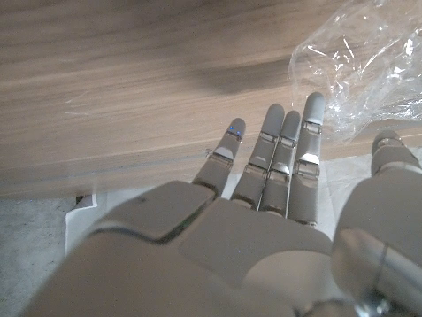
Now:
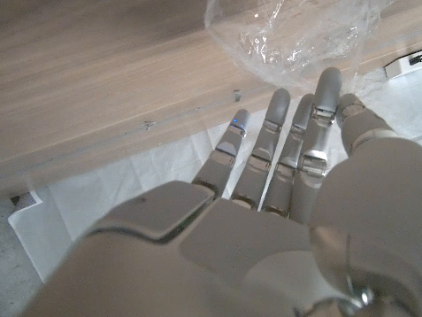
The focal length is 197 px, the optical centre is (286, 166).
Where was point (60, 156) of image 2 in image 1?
[130, 165]
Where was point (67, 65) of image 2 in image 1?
[171, 80]
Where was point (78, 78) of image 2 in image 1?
[174, 93]
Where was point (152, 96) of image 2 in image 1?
[222, 125]
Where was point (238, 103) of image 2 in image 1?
hidden
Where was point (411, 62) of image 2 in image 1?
out of view
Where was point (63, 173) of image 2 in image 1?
[125, 183]
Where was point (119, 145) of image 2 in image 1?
[177, 168]
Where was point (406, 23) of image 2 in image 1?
out of view
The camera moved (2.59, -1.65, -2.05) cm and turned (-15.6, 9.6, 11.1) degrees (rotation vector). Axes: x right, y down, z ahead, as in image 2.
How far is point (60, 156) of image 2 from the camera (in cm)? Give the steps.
In image 1: (130, 165)
Lens distortion: small
Without the rotation = (130, 165) rotated by (15.6, -9.6, -11.1) degrees = (61, 146)
Disparity in y = 146 - 156 = -10 px
Pixels from centre = 146 - 166 = -20 px
Depth = (focal length * move down - pixels from centre * move ahead) / disparity = (197 * (-1.65) - (-20) * (-2.05)) / (-10) = (-325.05 - 41) / (-10) = -366.05 / (-10) = 36.6 cm
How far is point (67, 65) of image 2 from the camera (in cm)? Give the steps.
In image 1: (171, 80)
Lens distortion: small, but non-square pixels can throw off triangulation
Depth: about 15.0 cm
